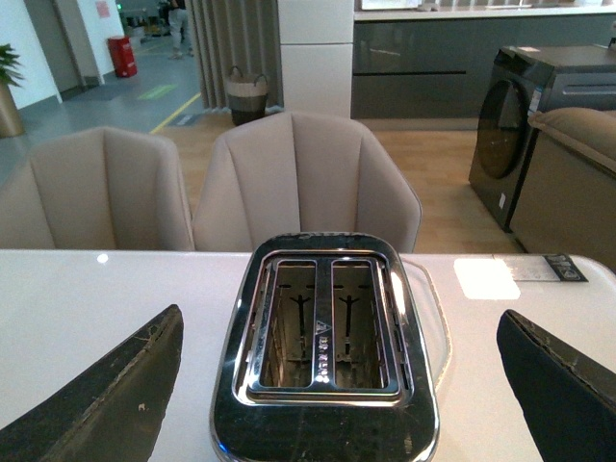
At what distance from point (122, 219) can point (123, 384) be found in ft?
2.90

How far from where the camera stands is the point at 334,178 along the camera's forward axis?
35.59 inches

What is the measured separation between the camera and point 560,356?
0.08 m

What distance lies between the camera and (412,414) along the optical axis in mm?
246

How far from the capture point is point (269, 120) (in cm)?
88.3

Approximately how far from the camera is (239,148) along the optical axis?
2.776ft

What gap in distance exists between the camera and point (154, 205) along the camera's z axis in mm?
823

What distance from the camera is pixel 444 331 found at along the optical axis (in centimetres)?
55.2

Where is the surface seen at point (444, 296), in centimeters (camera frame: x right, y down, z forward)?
(22.0, 10.0, 61.8)

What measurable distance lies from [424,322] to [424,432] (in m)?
0.35

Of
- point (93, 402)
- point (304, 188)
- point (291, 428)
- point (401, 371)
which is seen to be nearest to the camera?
point (93, 402)

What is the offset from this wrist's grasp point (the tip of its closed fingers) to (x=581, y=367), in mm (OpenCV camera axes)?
(47, 4, -24)

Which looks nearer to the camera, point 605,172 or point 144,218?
point 144,218

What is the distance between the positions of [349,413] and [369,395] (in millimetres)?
20

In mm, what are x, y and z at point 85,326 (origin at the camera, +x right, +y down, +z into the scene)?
(-343, 141, 585)

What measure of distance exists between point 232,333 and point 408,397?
0.14m

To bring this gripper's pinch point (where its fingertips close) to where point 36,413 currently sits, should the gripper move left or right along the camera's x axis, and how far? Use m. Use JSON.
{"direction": "left", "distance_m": 0.053}

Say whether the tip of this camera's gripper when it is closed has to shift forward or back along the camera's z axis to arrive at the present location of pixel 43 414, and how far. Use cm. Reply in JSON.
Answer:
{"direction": "back", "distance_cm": 3.7}

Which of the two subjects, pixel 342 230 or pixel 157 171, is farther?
pixel 342 230

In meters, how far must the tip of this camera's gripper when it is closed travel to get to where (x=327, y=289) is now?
0.25

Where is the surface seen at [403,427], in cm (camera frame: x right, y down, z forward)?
(6.0, 12.1, 23.9)

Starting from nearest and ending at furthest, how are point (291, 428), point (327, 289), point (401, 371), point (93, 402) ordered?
1. point (93, 402)
2. point (291, 428)
3. point (401, 371)
4. point (327, 289)

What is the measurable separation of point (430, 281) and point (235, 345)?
422 millimetres

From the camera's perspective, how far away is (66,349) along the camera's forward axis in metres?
0.55

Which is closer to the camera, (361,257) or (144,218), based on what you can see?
(361,257)

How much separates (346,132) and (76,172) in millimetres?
614

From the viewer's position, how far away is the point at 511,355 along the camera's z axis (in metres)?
0.09
